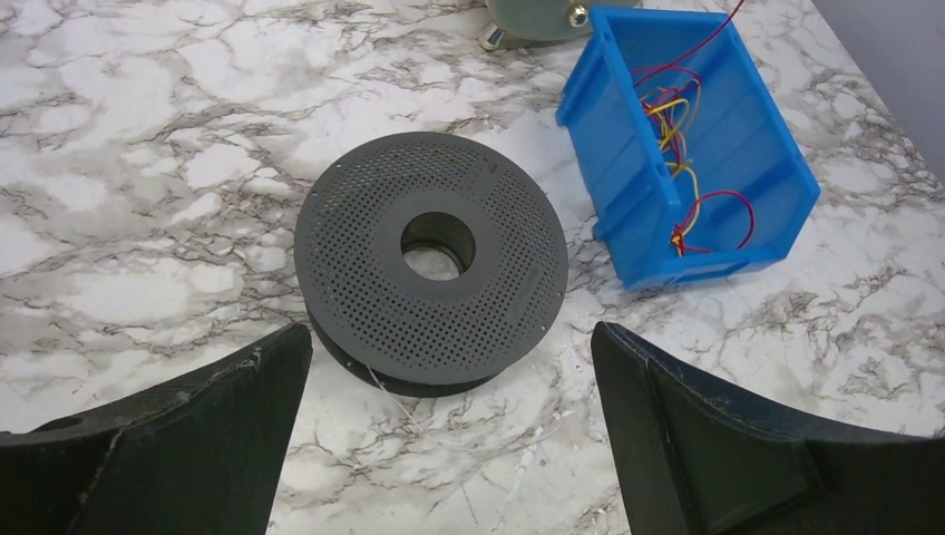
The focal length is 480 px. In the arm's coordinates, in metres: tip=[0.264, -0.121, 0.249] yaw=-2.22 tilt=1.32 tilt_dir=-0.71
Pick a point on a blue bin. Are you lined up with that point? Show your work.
Blue bin: pixel (746, 156)
Spot straight below the gripper: (393, 432)
Error right in the image: about 0.302 m
Error up in the image: about 0.243 m
Image right, in the arm's axes = (cos(yaw), sin(yaw)) = (cos(-2.22), sin(-2.22)) = (-0.605, -0.797)
Image up, in the arm's axes = (-sin(yaw), cos(yaw)) = (0.797, -0.605)
Move = error right * image right + error up * image up = 0.302 * (-0.605, -0.797) + 0.243 * (0.797, -0.605) = (0.011, -0.388) m
New position = tip + move = (0.264, -0.121) + (0.011, -0.388) = (0.275, -0.509) m
Length of the move = sqrt(0.011^2 + (-0.388)^2) = 0.388 m
Lined up (within 0.02 m)? 0.388 >= 0.02, so no
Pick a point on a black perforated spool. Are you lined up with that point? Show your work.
Black perforated spool: pixel (421, 190)
Spot straight below the gripper: (393, 432)
Error right in the image: about 0.004 m
Error up in the image: about 0.166 m
Image right, in the arm's axes = (cos(yaw), sin(yaw)) = (cos(-2.22), sin(-2.22)) = (-0.605, -0.797)
Image up, in the arm's axes = (-sin(yaw), cos(yaw)) = (0.797, -0.605)
Move = error right * image right + error up * image up = 0.004 * (-0.605, -0.797) + 0.166 * (0.797, -0.605) = (0.130, -0.104) m
New position = tip + move = (0.264, -0.121) + (0.130, -0.104) = (0.394, -0.225) m
Length of the move = sqrt(0.130^2 + (-0.104)^2) = 0.166 m
Lined up (within 0.02 m)? 0.166 >= 0.02, so no
